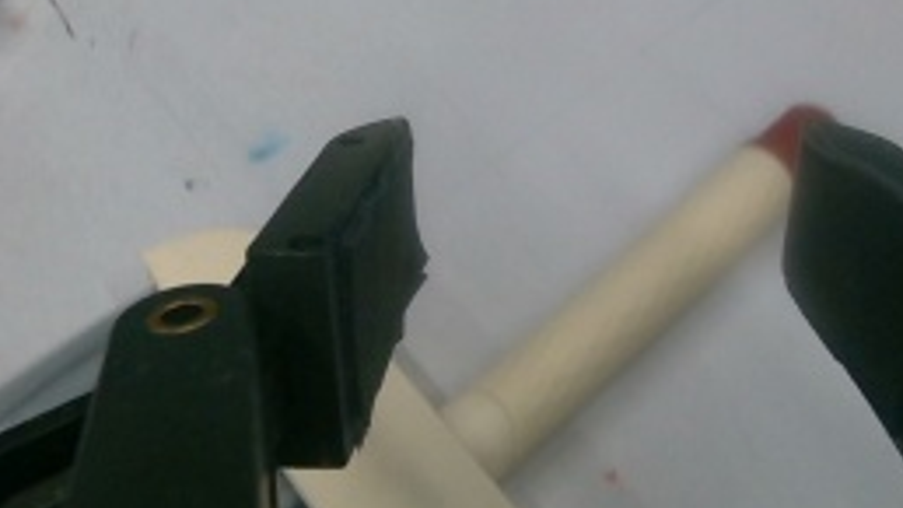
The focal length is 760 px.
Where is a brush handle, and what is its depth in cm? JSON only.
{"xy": [554, 373], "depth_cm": 18.2}
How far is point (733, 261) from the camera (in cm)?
21.1
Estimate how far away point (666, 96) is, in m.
0.25
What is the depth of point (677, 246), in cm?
20.2
